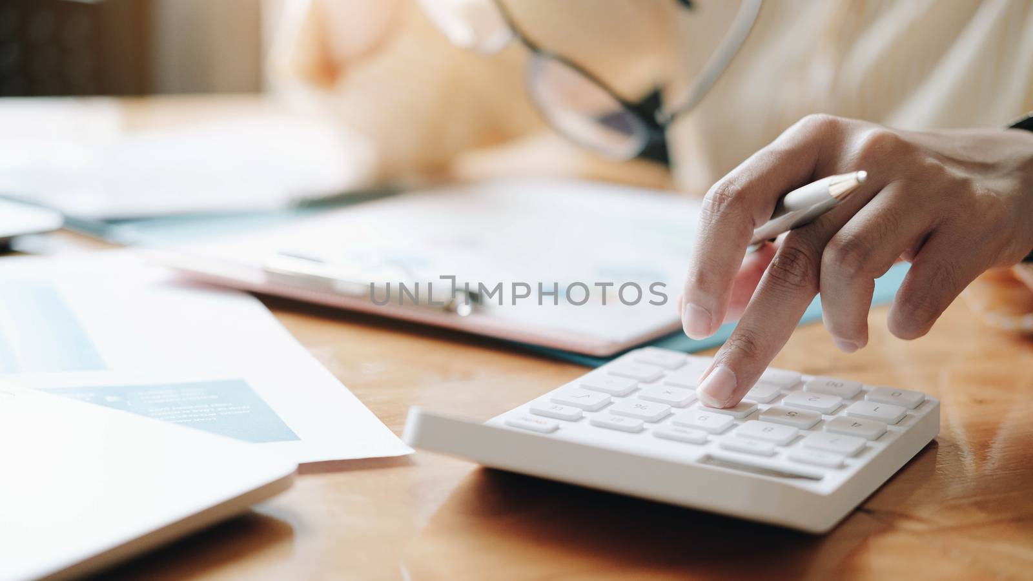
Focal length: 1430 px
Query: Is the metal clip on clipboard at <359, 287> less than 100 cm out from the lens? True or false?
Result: true
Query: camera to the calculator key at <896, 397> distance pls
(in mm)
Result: 477
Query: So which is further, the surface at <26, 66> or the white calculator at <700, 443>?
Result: surface at <26, 66>
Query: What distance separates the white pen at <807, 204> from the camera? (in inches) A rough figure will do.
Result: 19
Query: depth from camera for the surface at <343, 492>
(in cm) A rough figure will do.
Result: 42
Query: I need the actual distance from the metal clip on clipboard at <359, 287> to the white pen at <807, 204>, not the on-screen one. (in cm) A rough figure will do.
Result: 21
